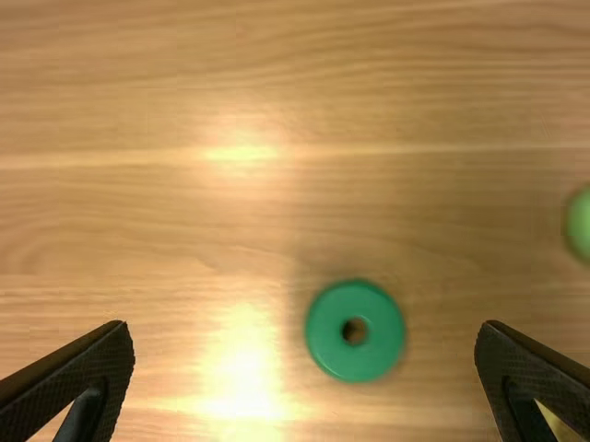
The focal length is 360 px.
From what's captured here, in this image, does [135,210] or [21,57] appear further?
[21,57]

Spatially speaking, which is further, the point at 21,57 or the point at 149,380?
the point at 21,57

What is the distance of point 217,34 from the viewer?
10.38 inches

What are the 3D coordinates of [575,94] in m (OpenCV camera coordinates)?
(0.179, -0.081, 0.231)

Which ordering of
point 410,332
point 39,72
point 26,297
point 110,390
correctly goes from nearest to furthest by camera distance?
point 110,390 → point 410,332 → point 26,297 → point 39,72

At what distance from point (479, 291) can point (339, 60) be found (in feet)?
0.584

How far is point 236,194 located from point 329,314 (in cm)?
9.9

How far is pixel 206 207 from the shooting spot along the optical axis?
24.2cm

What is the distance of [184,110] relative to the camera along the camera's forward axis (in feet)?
0.840

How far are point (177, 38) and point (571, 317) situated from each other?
32.0cm

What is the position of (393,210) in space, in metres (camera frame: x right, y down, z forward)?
(0.061, -0.006, 0.230)

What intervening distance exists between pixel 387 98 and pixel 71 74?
235mm

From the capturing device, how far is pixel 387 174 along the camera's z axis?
0.234 metres

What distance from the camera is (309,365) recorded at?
219 mm

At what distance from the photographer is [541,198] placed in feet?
0.728

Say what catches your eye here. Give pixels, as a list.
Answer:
- dark green ring (324,324)

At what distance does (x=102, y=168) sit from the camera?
25.5 centimetres

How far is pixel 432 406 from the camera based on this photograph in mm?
208
